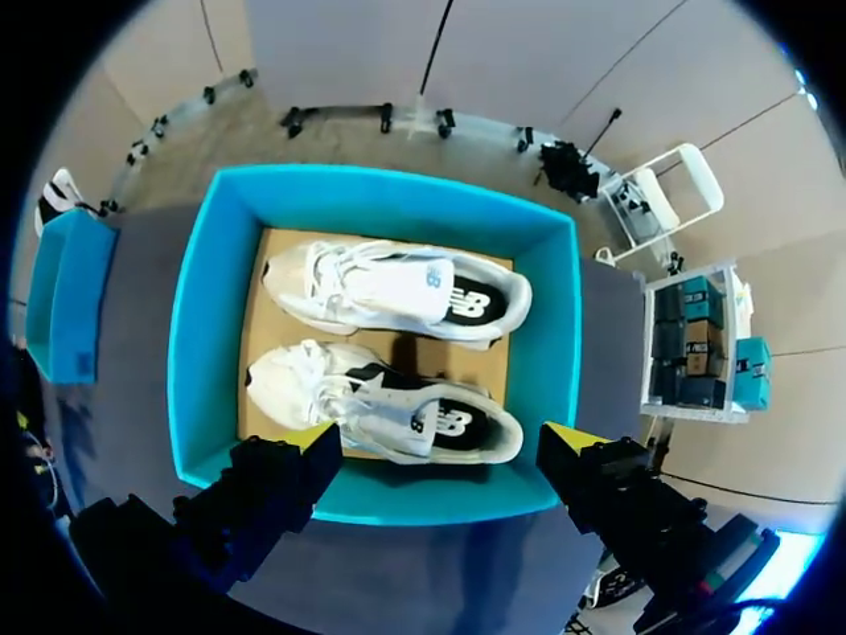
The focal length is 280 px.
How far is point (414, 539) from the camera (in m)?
0.311
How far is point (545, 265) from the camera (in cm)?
30.0
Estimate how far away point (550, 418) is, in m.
0.259
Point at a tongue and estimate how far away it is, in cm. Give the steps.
Pixel: (406, 287)
Edges: (349, 291), (451, 291)
Size in the image = 451 - 349 = 102 px
True size: about 9.2 cm
Depth = focal length * true size / size in the image = 280 * 9.2 / 102 = 25.3 cm
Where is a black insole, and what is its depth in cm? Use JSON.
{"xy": [477, 303], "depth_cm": 31.5}
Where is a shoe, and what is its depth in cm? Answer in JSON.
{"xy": [401, 417], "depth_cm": 22.8}
